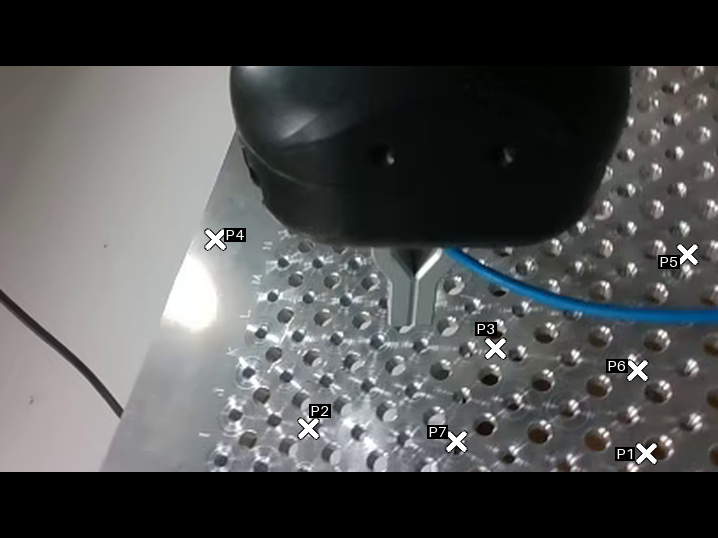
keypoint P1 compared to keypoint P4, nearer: Keypoint P1.
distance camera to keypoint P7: 0.21 metres.
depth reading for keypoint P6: 0.20 metres.
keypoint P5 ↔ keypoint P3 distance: 0.09 metres.
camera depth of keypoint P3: 0.22 metres.
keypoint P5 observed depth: 0.22 metres.
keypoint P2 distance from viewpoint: 0.23 metres.
